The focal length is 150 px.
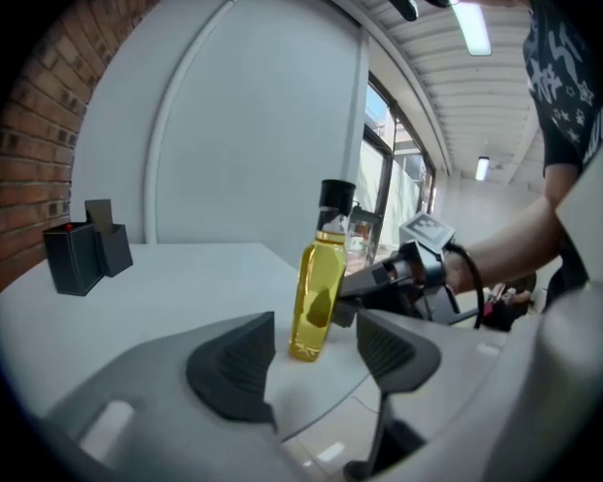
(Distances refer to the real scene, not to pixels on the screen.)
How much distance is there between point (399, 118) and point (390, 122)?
0.406 m

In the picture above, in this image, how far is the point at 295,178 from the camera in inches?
25.75

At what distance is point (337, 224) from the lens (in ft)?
0.446

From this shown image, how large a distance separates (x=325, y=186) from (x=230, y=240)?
542mm

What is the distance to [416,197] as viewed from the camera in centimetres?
225.0

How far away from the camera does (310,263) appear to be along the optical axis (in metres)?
0.142

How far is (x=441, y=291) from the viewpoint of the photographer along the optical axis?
4.91 inches

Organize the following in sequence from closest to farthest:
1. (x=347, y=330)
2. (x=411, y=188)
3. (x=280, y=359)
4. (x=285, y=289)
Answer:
(x=280, y=359), (x=347, y=330), (x=285, y=289), (x=411, y=188)

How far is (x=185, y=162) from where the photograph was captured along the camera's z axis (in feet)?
1.347

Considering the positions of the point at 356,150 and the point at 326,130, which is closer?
the point at 326,130

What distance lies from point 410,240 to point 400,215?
2.378 metres

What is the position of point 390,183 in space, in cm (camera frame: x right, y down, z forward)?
(103.5, -68.2, 149.1)

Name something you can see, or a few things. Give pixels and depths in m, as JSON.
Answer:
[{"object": "bottle", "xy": [319, 285], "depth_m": 0.141}]

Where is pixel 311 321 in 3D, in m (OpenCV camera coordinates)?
(0.010, 0.090, 0.150)

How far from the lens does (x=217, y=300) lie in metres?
0.241

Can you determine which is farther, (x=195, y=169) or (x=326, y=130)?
(x=326, y=130)

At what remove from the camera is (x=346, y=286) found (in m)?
0.178

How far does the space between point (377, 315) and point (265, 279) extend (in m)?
0.308
